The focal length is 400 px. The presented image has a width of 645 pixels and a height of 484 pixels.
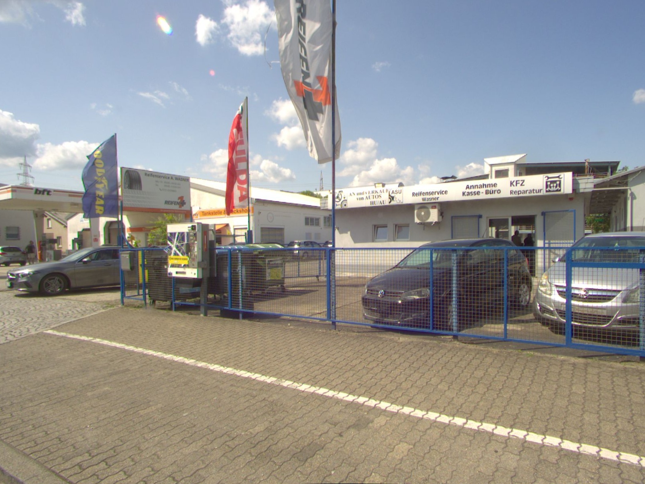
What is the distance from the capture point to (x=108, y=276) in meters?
13.2

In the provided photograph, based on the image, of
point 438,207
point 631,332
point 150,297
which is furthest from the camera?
point 438,207

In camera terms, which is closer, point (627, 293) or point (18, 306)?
point (627, 293)

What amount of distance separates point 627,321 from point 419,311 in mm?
2630

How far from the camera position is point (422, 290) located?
5.80m

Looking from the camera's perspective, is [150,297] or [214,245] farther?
[150,297]

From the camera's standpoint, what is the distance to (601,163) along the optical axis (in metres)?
63.4

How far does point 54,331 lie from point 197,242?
8.90 ft

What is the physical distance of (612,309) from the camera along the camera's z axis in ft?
15.8

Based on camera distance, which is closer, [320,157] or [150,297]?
[320,157]

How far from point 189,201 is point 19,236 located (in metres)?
53.1

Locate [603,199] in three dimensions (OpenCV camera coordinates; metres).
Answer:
(28.50, -4.20, 38.43)

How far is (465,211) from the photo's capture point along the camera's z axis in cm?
1420

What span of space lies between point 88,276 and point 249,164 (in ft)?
19.8

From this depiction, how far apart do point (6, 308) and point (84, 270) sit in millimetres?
3164

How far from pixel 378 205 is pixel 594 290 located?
11.2 m

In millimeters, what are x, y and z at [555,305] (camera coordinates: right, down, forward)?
(2946, 766, 4807)

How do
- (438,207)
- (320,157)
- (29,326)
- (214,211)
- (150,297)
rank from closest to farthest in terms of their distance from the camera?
1. (320,157)
2. (29,326)
3. (150,297)
4. (438,207)
5. (214,211)

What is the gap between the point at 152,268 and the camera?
30.3 ft

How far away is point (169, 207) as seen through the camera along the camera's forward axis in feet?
35.5

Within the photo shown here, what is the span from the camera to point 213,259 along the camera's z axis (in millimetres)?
8063

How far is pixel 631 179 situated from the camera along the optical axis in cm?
2643

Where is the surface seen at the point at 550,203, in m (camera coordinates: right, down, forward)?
(7.50, -1.22, 12.58)
